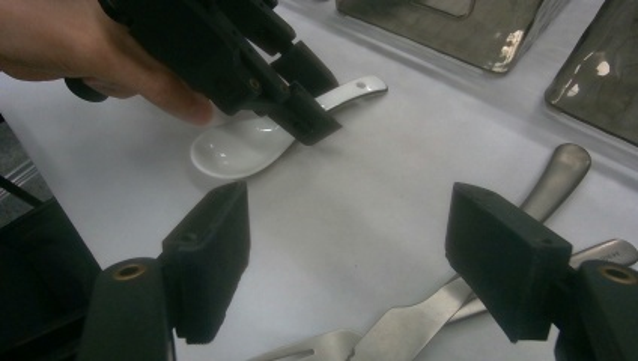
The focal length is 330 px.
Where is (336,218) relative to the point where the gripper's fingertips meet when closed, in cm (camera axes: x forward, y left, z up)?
(7.1, -0.1, -1.5)

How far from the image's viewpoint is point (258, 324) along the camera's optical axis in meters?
0.161

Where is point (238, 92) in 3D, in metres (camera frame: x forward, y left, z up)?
(0.141, 0.034, 0.038)

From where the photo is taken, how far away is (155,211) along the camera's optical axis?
20.2 centimetres

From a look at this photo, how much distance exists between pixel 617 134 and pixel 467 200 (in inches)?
6.20

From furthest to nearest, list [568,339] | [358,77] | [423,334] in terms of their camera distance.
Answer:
[358,77] > [423,334] > [568,339]

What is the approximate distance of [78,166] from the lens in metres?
0.229

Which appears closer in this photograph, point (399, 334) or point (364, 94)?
point (399, 334)

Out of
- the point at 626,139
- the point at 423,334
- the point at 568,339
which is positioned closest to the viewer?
the point at 568,339

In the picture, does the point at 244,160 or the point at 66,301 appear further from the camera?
the point at 66,301

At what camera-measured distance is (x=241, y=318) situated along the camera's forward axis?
0.536 ft

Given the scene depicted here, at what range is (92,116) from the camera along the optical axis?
0.829 ft

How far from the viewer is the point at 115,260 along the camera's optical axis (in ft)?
0.618

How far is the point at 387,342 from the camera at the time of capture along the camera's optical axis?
14.8 cm

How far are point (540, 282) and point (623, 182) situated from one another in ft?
0.515

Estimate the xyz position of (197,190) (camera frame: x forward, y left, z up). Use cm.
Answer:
(20.5, 7.6, -0.6)

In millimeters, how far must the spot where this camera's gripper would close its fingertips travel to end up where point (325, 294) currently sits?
72

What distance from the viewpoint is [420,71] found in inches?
9.11

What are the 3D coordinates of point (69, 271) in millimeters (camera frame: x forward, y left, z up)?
(259, 198, -73)

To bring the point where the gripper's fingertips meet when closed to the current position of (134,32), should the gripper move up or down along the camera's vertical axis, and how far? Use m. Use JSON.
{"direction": "up", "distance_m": 0.064}

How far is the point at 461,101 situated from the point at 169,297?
20.7 cm

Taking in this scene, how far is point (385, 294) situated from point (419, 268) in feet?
0.070

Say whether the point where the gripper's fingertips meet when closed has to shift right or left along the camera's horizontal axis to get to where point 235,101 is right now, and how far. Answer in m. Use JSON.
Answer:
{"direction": "left", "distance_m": 0.045}

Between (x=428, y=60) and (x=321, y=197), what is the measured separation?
131 millimetres

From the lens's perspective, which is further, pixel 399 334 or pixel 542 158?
pixel 542 158

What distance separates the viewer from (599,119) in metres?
0.180
